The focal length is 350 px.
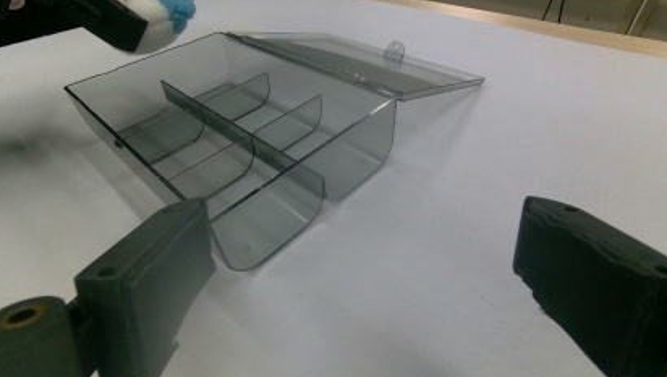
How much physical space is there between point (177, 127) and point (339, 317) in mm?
195

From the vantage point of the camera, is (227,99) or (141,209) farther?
(227,99)

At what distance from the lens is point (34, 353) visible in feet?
0.160

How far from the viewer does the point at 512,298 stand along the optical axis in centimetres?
15.1

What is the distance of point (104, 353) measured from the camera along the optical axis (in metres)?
0.060

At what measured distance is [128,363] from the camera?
61 millimetres

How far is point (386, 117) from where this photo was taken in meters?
0.192

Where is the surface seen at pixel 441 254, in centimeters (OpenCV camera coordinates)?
(5.2, 3.2, 16.9)

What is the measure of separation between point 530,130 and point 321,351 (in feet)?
0.649

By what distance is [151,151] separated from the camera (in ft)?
0.799

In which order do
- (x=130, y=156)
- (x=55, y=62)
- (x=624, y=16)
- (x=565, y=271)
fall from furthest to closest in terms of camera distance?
(x=624, y=16) > (x=55, y=62) > (x=130, y=156) > (x=565, y=271)

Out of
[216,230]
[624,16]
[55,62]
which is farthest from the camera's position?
[624,16]

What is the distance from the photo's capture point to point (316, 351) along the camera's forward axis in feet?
0.457

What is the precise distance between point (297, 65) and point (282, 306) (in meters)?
0.159

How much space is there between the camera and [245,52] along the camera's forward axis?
27.3 centimetres

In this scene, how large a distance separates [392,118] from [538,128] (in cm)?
11.2

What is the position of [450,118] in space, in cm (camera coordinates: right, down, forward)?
(8.4, -5.0, 25.1)

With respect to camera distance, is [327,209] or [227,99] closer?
[327,209]

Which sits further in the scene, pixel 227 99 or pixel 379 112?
pixel 227 99

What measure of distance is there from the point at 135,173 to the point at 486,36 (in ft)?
1.121

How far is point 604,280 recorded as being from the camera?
0.065 metres

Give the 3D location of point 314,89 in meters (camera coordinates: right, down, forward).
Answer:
(-0.013, -0.067, 0.240)

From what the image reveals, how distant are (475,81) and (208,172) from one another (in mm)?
220
